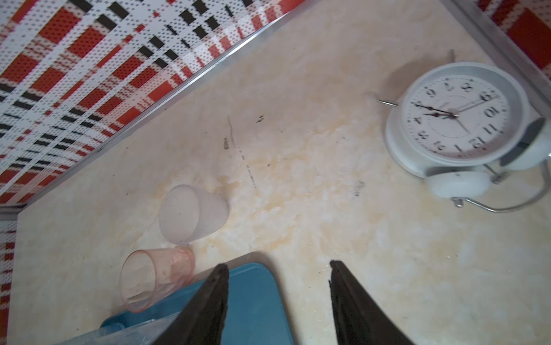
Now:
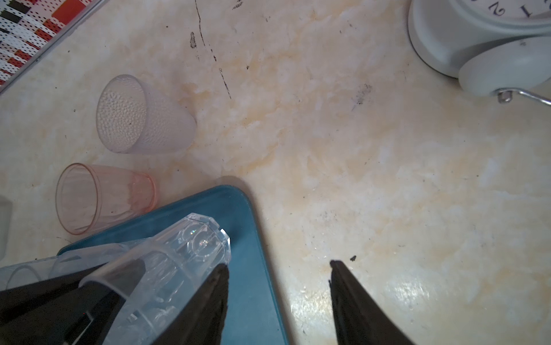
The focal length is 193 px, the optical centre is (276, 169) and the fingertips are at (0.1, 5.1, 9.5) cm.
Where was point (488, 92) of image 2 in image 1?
[448, 197]
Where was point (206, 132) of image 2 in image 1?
[237, 214]
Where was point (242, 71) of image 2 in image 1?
[264, 168]
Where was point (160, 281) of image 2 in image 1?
out of view
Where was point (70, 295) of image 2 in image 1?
out of view
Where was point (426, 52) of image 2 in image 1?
[399, 161]
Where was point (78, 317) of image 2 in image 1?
out of view
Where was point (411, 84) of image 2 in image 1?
[393, 182]
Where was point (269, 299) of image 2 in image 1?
out of view
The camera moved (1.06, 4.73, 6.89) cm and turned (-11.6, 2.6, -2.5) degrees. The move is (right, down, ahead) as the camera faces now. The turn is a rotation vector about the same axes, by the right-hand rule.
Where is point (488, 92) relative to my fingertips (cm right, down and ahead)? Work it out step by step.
In image 1: (448, 197)
Lens distortion: small, but non-square pixels can throw off triangulation
Estimated depth: about 14.7 cm
Right of the camera: about 16.2 cm
Down from the camera: about -5.5 cm
Offset = (right, down, depth) - fingertips = (16.2, -5.5, 14.7) - (0.1, 5.1, 9.5) = (16.1, -10.6, 5.2) cm
Between the fingers? no
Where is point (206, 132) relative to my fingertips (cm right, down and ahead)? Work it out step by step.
In image 1: (237, 214)
Lens distortion: small, but non-square pixels can throw off triangulation
Estimated depth: about 25.7 cm
Right of the camera: about -9.3 cm
Down from the camera: about -4.7 cm
Offset = (right, down, depth) - fingertips = (-9.3, -4.7, 25.7) - (0.1, 5.1, 9.5) = (-9.4, -9.8, 16.2) cm
Between the fingers? no
